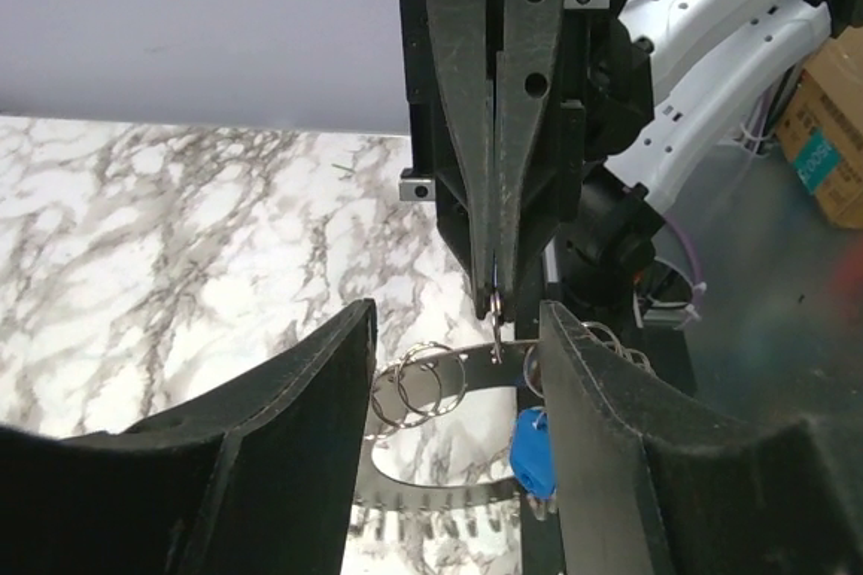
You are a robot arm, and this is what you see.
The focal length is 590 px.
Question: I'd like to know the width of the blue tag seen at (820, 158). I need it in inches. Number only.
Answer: 2.3

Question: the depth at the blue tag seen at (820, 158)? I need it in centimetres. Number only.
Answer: 69.1

